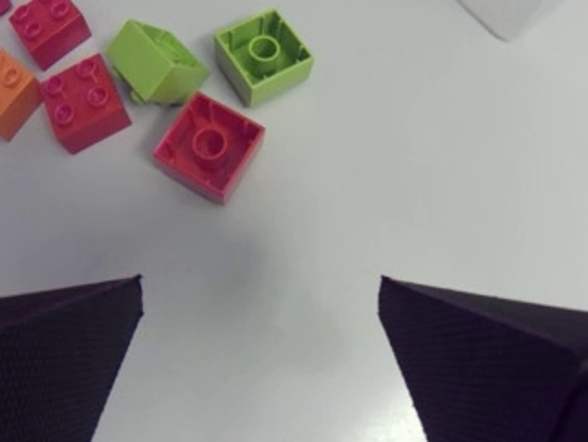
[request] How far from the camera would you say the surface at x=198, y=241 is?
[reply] The camera is 168 millimetres from the surface at x=198, y=241.
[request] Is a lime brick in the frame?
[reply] yes
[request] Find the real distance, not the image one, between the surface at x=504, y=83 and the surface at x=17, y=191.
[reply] I get 259 millimetres.
